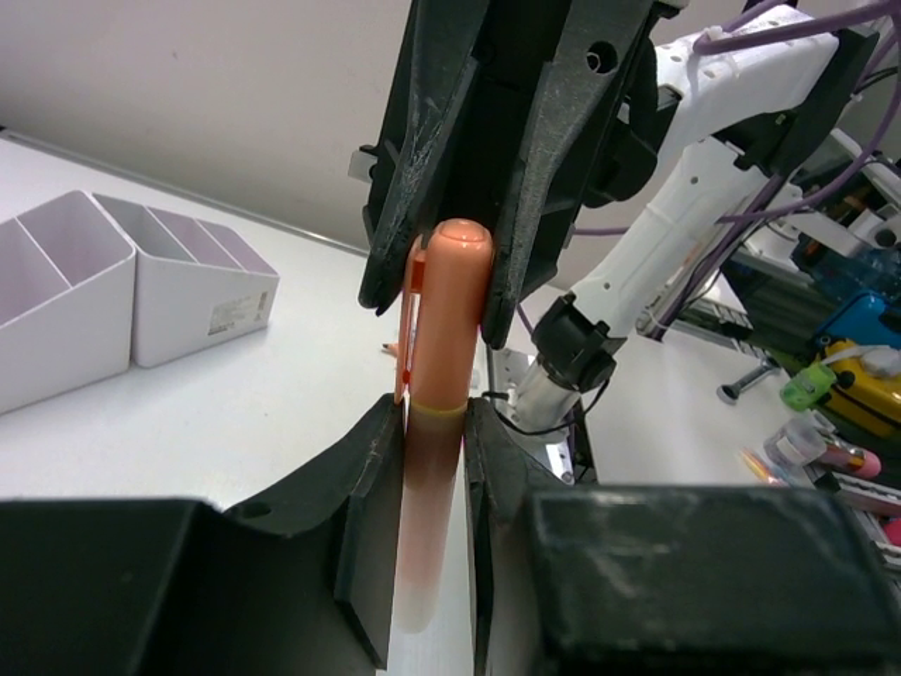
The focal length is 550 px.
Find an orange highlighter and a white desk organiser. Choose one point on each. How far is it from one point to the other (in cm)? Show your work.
Orange highlighter: pixel (448, 271), depth ≈ 11.4 cm
White desk organiser: pixel (42, 352), depth ≈ 41.2 cm
Offset in the image plane ≈ 31.1 cm
Depth offset = 41.2 - 11.4 = 29.8 cm
Distance = √(offset in the image plane² + depth offset²) = √(31.1² + 29.8²) = 43.1 cm
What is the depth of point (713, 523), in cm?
3.3
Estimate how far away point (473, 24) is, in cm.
13.5
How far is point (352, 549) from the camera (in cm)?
6.6
